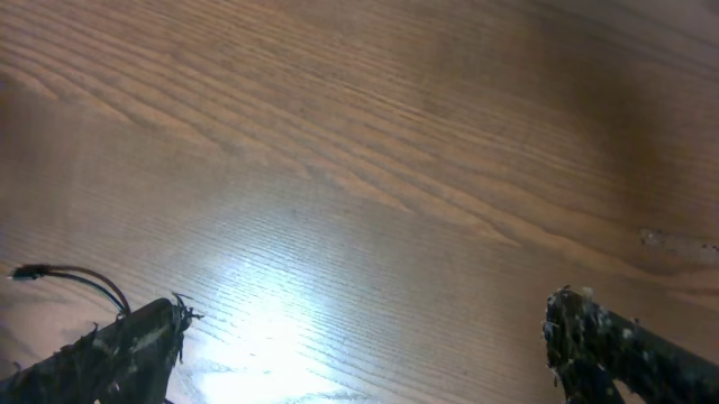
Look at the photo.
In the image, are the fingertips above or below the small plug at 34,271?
The fingertips appear below the small plug at 34,271 in the image.

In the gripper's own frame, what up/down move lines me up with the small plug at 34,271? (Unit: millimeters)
The gripper should go 134 millimeters down.

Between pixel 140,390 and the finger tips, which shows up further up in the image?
The finger tips are further up in the image.

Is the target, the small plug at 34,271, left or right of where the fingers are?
Left, judging by the image.

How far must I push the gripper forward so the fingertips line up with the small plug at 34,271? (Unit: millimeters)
Around 212 millimeters forward.

